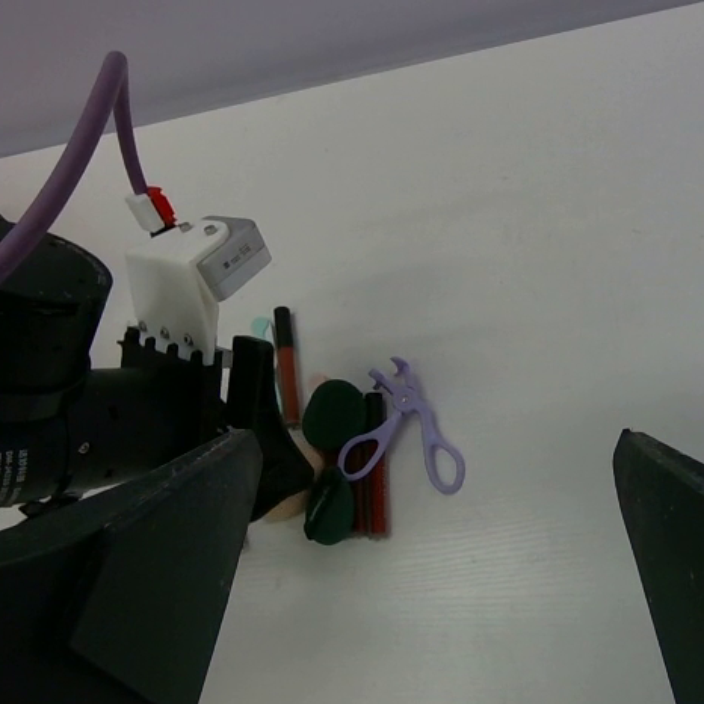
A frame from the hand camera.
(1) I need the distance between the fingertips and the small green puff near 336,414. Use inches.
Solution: 11.0 inches.
